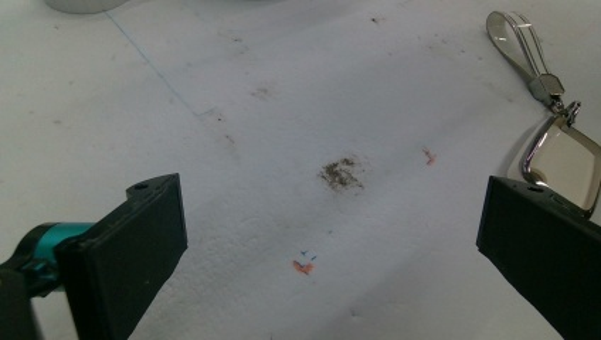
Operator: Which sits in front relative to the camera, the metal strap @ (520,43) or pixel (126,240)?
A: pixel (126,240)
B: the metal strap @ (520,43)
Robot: A
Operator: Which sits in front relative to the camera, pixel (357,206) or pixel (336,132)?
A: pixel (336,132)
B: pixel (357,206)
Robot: B
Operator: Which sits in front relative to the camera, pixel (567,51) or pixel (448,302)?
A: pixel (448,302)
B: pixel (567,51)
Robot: A
